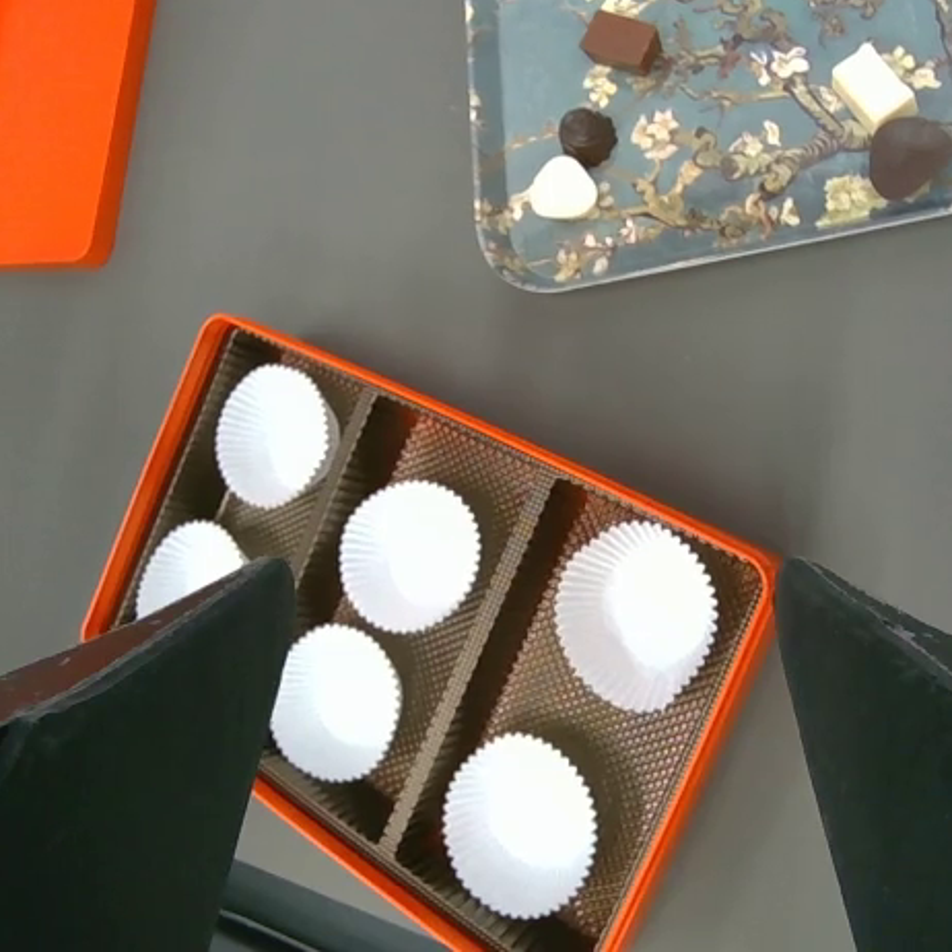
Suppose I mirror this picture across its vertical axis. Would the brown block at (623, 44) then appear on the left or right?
Left.
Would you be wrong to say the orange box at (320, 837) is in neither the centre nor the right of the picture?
No.
